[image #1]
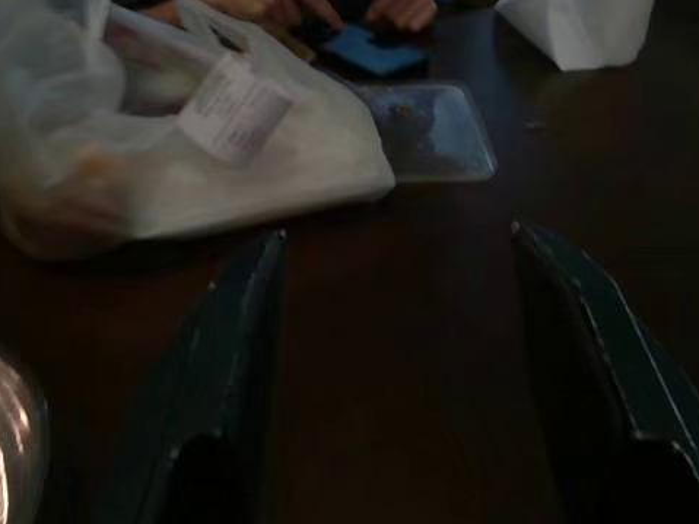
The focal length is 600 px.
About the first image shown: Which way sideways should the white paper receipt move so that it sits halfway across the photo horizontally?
right
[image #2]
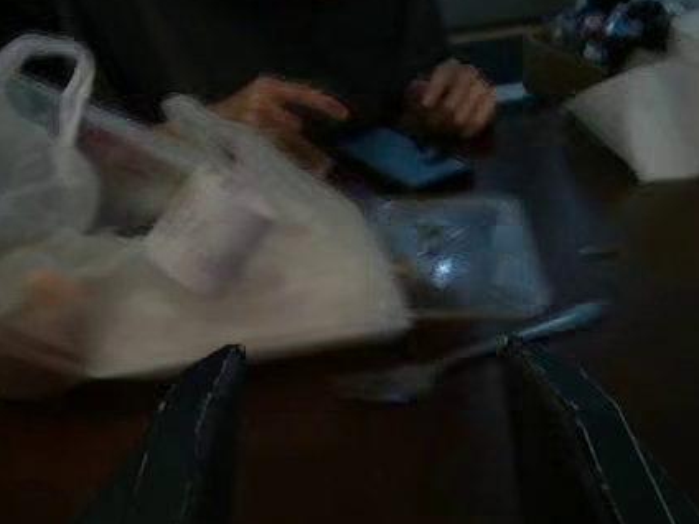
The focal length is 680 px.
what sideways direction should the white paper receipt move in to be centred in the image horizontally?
right
